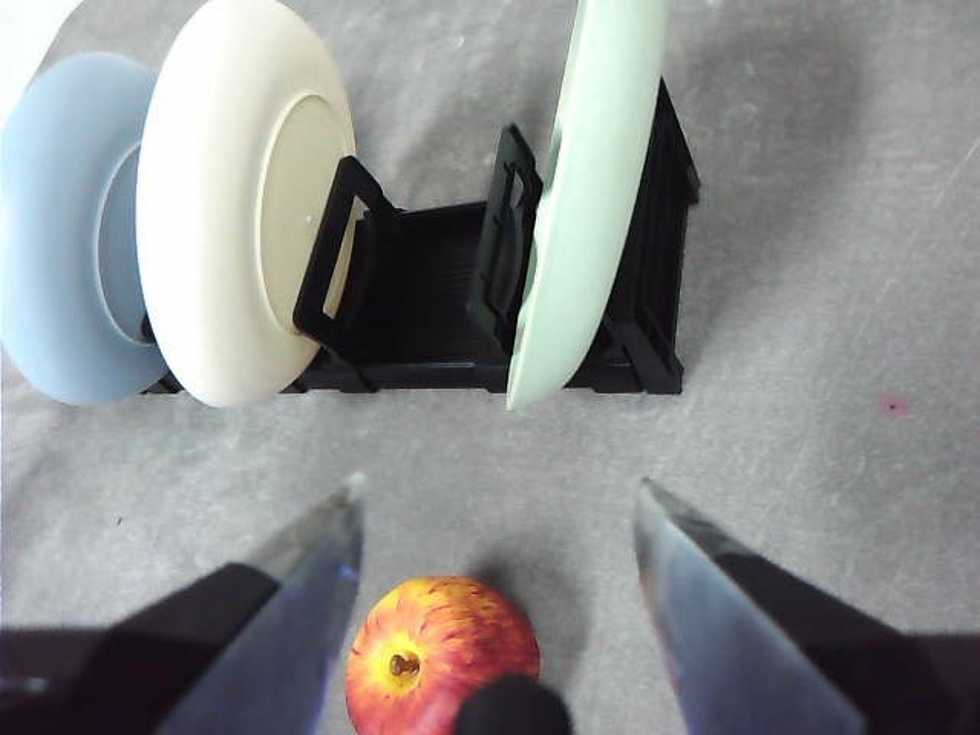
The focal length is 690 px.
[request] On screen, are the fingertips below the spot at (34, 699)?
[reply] no
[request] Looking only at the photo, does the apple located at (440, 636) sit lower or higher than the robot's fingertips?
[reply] lower
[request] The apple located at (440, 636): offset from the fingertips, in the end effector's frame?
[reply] 0.022 m to the left, 0.110 m down and 0.083 m forward
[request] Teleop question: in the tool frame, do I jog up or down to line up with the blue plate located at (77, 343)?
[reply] down
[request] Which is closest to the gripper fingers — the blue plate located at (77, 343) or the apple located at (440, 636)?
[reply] the apple
